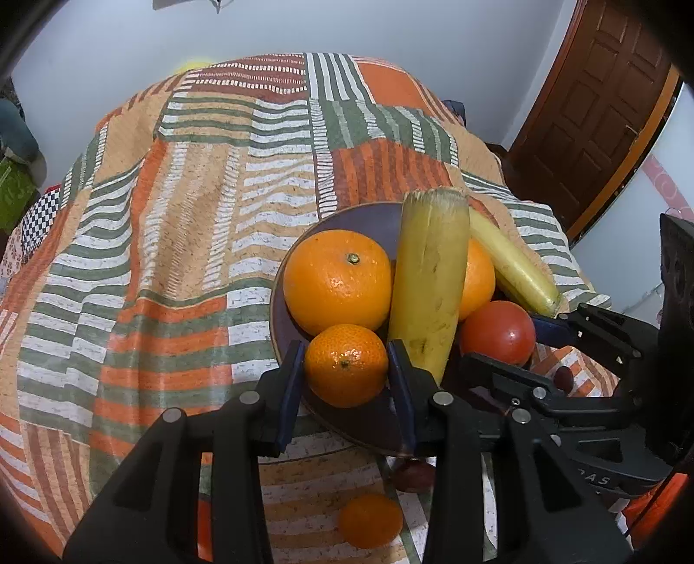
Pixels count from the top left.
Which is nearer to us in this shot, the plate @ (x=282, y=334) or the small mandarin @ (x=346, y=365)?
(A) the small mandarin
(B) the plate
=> A
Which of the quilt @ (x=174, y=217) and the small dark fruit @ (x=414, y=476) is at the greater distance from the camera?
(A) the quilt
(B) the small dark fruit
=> A
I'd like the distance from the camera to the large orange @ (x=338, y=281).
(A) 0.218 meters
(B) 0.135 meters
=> B
